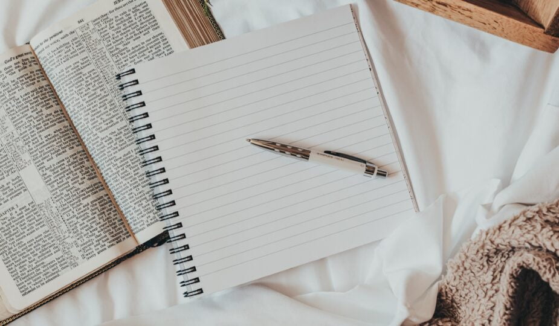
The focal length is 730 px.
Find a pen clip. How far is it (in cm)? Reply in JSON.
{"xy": [368, 165], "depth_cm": 68.7}
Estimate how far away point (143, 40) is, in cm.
71.1
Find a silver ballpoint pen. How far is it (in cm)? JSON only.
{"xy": [323, 158], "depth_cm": 68.1}
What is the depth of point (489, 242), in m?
0.635
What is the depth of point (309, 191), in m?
0.690
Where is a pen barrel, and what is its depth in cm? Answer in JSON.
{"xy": [338, 162], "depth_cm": 68.1}
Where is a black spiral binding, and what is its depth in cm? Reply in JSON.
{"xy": [158, 182], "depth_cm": 68.3}
